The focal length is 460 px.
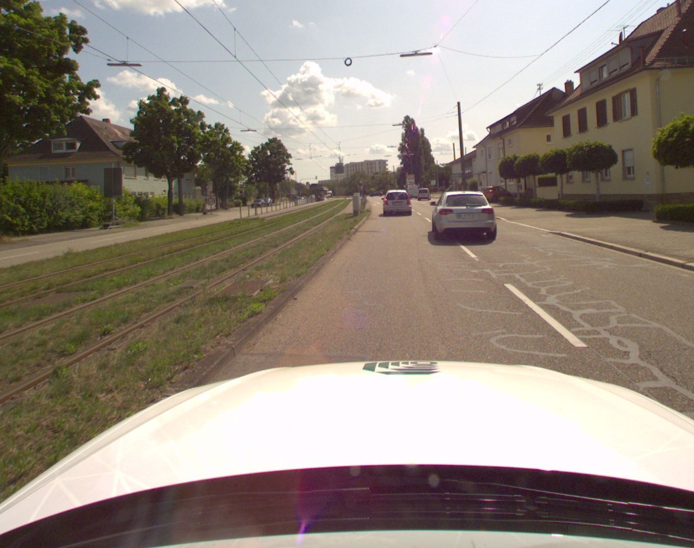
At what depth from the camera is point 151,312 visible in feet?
22.8

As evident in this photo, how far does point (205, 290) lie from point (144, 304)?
0.87 m

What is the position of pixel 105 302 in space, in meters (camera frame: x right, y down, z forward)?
(-3.79, 0.38, 7.90)

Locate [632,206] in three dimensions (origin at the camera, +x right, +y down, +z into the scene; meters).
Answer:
(13.57, -3.07, 20.14)

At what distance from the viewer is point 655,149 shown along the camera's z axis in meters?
13.8

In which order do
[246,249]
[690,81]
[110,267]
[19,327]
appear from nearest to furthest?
[19,327]
[110,267]
[246,249]
[690,81]

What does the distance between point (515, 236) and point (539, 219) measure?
22.7ft

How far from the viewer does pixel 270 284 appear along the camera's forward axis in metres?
7.84

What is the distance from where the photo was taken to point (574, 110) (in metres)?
27.3

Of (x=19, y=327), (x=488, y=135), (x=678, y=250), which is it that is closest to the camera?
(x=19, y=327)

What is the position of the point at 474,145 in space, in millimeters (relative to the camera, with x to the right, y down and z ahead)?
(16544, -16209, 55858)

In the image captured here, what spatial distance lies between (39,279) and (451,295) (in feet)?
30.3

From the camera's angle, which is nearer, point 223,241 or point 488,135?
point 223,241

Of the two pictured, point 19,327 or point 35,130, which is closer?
point 19,327

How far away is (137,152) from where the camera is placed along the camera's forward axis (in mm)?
44224

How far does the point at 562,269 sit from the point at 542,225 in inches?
373

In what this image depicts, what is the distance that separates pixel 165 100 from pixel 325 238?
119 feet

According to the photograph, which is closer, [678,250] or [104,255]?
[678,250]

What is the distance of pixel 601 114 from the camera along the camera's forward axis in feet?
77.6

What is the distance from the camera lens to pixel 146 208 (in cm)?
4043

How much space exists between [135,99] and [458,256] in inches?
1573

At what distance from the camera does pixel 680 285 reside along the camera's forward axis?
651cm

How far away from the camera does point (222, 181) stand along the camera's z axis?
7400 cm
